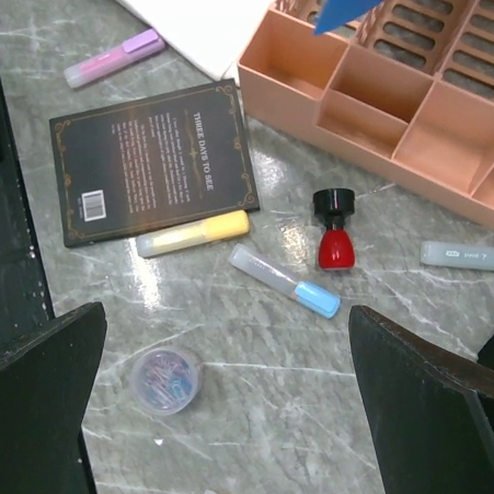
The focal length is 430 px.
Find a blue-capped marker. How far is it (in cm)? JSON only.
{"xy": [247, 260], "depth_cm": 43.2}
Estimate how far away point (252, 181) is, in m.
0.446
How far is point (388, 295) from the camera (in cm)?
42.9
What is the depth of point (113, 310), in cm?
44.8
